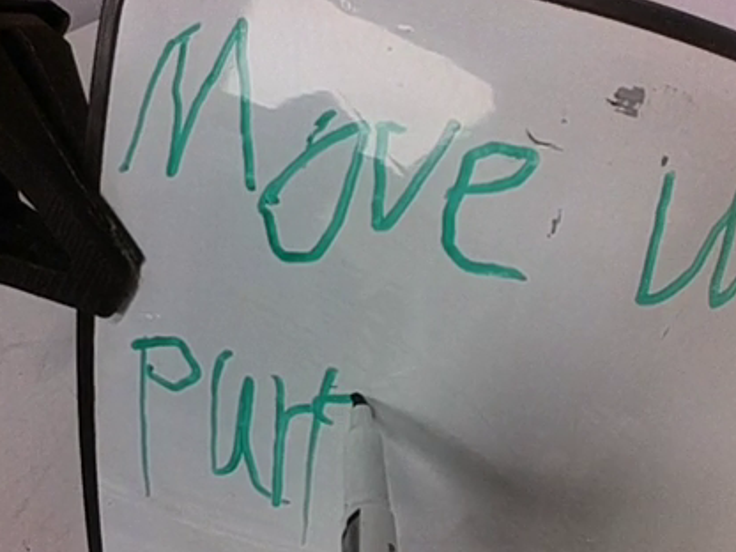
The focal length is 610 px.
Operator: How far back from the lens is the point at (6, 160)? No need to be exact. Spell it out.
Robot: one hundred twenty-five millimetres
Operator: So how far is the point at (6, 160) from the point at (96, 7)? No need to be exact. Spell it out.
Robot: five hundred eight millimetres
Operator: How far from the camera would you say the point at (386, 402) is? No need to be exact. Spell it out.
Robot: one hundred thirty-one millimetres
